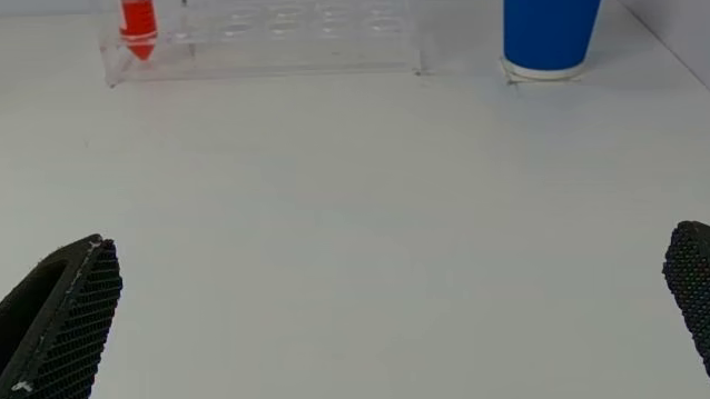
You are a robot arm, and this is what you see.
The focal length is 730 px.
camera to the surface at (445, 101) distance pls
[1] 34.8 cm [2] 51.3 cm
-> 2
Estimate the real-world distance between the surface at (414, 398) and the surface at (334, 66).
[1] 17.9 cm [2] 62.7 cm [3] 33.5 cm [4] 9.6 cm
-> 3
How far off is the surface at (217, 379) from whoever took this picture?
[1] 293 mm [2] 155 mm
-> 1
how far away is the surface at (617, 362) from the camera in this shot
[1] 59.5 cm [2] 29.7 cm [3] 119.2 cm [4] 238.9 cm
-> 2
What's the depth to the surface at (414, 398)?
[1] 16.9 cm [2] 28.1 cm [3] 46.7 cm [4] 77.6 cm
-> 2
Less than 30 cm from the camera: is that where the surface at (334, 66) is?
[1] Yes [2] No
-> 2
